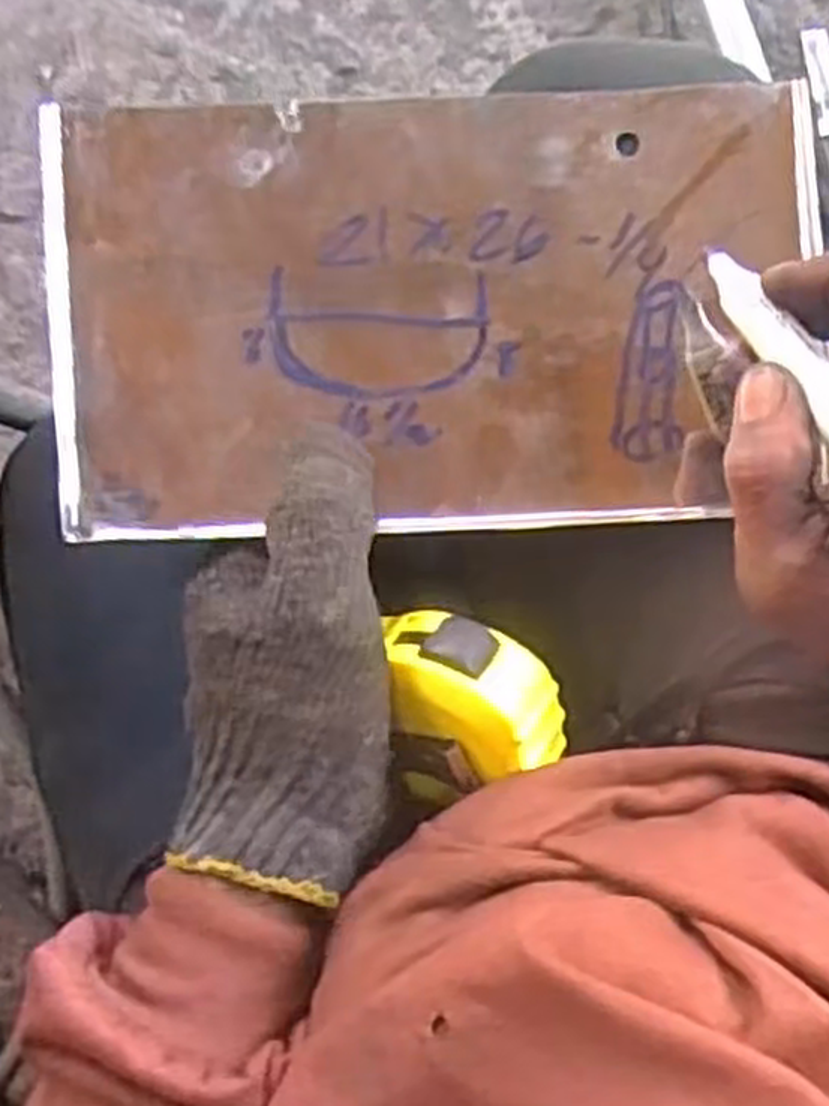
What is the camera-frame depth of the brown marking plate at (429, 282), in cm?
35.4
